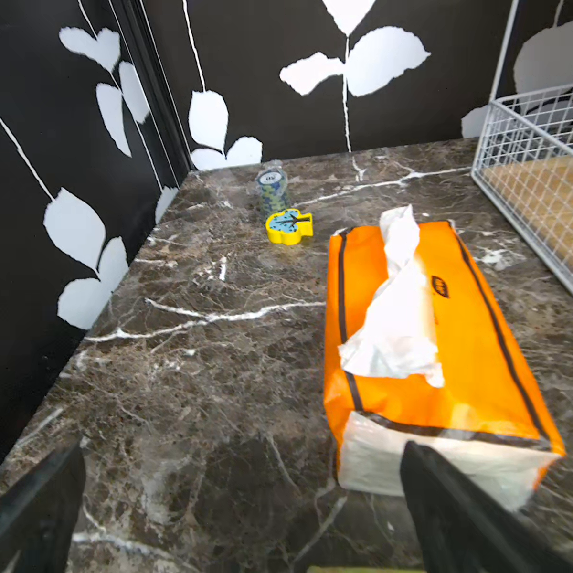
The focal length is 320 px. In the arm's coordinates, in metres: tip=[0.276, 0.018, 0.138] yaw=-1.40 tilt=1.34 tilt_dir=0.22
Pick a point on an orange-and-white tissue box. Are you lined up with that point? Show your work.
Orange-and-white tissue box: at (481, 357)
Spot straight below the gripper: (294, 562)
Gap right in the picture ≈ 0.105 m
Gap up in the picture ≈ 0.054 m
Picture right, in the arm's axes = (cos(yaw), sin(yaw)) = (cos(-1.40), sin(-1.40)) = (0.170, -0.985)
Picture up, in the arm's axes = (-sin(yaw), cos(yaw)) = (0.985, 0.170)
Move = gap right × picture right + gap up × picture up = 0.105 × (0.170, -0.985) + 0.054 × (0.985, 0.170) = (0.071, -0.094) m
New position = tip + move = (0.276, 0.018) + (0.071, -0.094) = (0.347, -0.076) m
Length of the move = √(0.071² + (-0.094)²) = 0.118 m
Lined up (within 0.02 m)? 0.118 ≥ 0.02, so no
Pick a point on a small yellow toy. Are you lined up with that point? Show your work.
Small yellow toy: at (289, 229)
Spot straight below the gripper: (294, 562)
Gap right in the picture ≈ 0.029 m
Gap up in the picture ≈ 0.275 m
Picture right, in the arm's axes = (cos(yaw), sin(yaw)) = (cos(-1.40), sin(-1.40)) = (0.170, -0.985)
Picture up, in the arm's axes = (-sin(yaw), cos(yaw)) = (0.985, 0.170)
Move = gap right × picture right + gap up × picture up = 0.029 × (0.170, -0.985) + 0.275 × (0.985, 0.170) = (0.276, 0.018) m
New position = tip + move = (0.276, 0.018) + (0.276, 0.018) = (0.552, 0.036) m
Length of the move = √(0.276² + 0.018²) = 0.277 m
Lined up (within 0.02 m)? 0.277 ≥ 0.02, so no
